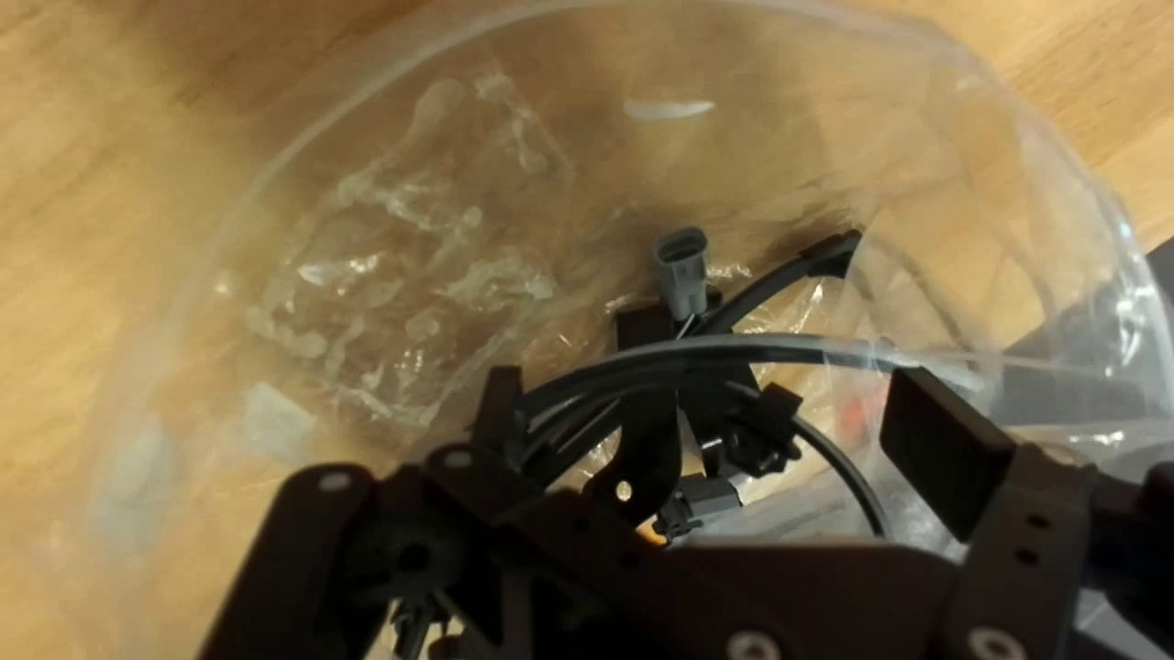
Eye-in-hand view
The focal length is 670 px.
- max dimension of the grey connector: 0.031 metres
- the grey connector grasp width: 0.016 metres
